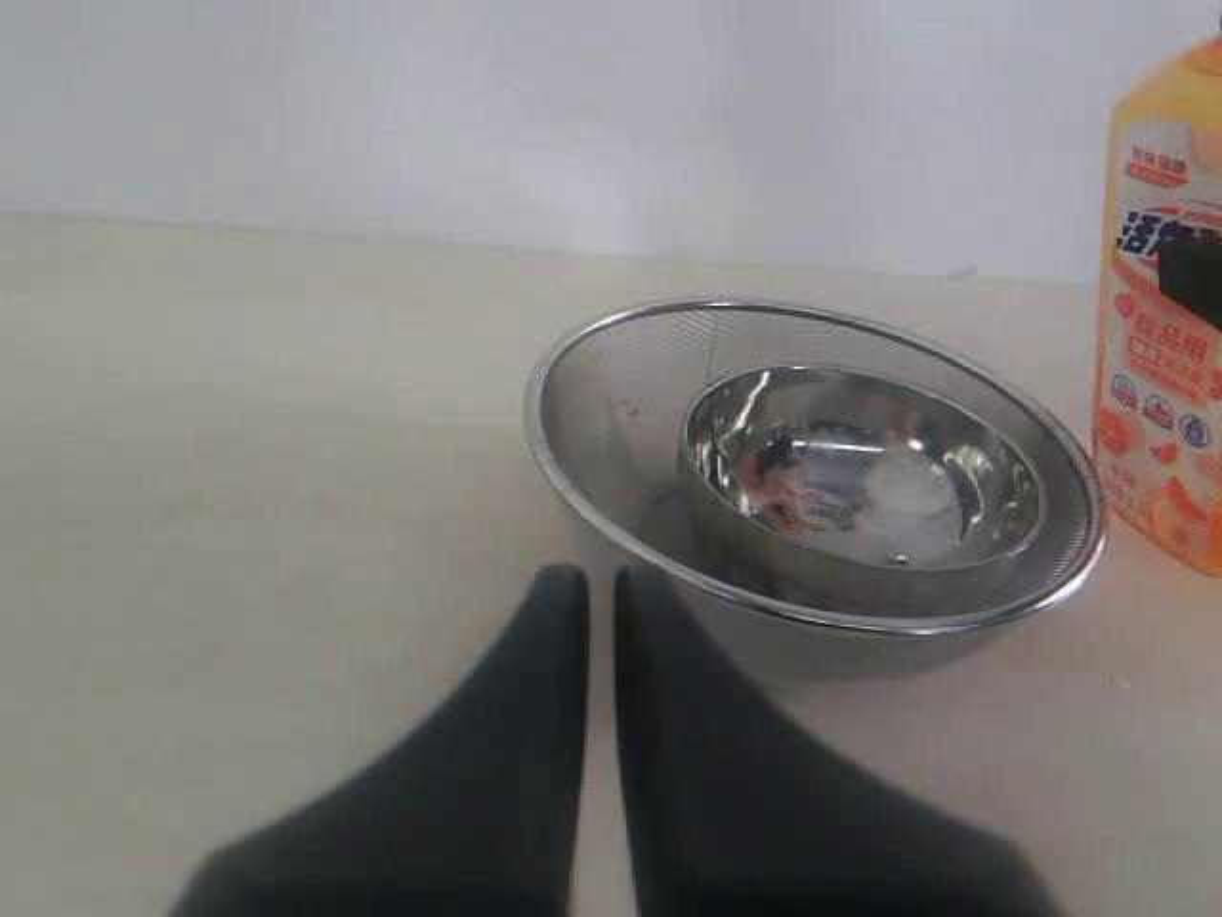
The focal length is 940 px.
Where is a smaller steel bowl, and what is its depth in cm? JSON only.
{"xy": [850, 488], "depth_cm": 31.7}
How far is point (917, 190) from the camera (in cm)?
67.9
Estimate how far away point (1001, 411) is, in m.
0.320
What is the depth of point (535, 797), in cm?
6.5
